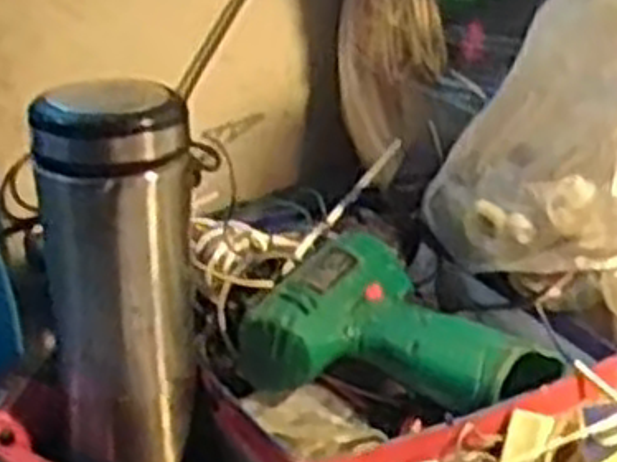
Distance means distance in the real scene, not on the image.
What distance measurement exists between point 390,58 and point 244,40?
0.105 metres

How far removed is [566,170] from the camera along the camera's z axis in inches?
24.20

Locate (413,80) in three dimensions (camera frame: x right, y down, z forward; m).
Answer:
(0.070, -0.101, 0.774)

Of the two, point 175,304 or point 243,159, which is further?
point 243,159

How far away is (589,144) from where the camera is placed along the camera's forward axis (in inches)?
24.05

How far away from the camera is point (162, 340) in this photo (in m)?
0.566

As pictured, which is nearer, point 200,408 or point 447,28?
point 200,408

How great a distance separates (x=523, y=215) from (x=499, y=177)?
0.031 m

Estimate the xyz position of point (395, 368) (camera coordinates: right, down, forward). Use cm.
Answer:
(4.5, 7.1, 59.5)

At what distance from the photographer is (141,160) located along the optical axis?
20.84 inches

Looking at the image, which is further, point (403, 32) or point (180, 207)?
point (403, 32)

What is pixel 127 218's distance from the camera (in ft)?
1.761

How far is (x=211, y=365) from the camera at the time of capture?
609 mm

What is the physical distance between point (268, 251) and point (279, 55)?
22.6 cm

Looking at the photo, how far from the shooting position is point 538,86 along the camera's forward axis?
61.9 centimetres

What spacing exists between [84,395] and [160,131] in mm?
146

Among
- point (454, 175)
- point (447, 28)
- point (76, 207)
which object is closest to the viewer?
point (76, 207)

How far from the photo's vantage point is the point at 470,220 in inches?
25.48

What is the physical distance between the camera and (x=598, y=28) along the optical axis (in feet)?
1.934

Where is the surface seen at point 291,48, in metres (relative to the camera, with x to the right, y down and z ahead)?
(-0.012, -0.131, 0.842)

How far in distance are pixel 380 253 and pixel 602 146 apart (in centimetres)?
14.2

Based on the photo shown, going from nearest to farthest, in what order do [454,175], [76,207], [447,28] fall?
[76,207] → [454,175] → [447,28]

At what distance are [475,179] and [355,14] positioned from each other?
0.667ft
